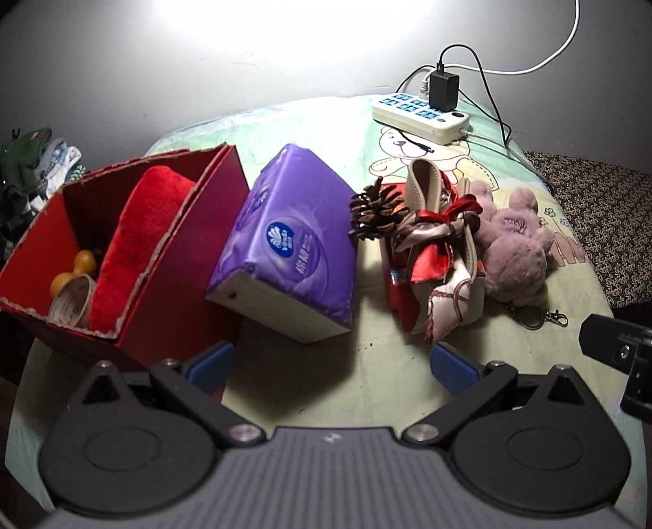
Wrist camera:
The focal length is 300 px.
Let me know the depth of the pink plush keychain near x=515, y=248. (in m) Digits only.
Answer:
0.220
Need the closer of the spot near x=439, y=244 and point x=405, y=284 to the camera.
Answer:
spot near x=439, y=244
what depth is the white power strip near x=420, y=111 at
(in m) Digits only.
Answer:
0.431
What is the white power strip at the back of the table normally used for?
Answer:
It is used to supply electricity to several plugged-in devices.
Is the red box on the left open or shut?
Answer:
The red box is open, with its contents visible.
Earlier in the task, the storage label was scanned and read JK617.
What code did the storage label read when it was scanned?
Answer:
JK617
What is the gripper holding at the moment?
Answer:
Nothing
